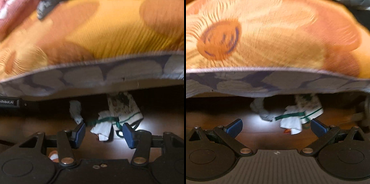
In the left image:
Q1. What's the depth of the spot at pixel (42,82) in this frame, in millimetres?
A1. ~326 mm

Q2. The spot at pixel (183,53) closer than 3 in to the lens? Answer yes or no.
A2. no

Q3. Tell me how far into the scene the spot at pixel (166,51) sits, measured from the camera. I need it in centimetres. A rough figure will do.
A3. ~19 cm

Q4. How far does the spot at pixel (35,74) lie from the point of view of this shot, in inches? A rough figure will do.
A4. ~12 in

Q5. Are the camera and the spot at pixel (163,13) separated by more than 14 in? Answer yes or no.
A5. no

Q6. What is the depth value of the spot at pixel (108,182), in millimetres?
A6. ~41 mm

